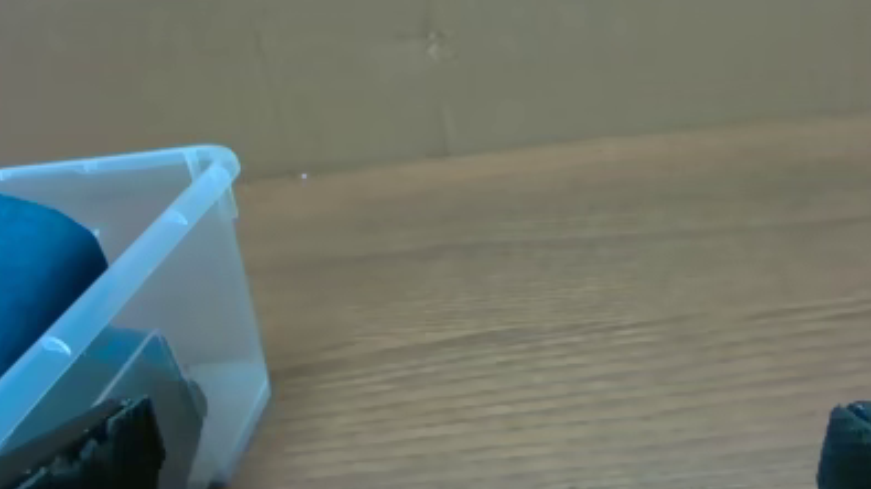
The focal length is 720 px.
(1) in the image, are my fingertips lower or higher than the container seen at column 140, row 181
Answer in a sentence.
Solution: The fingertips are lower in the image.
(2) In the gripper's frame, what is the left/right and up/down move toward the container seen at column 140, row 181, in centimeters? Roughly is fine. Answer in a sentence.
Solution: To center the container seen at column 140, row 181 on the tool axis, the gripper moves 19 cm to the left and 9 cm down.
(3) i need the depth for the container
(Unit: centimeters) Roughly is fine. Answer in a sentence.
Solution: The range from the camera to the container is 38 cm.
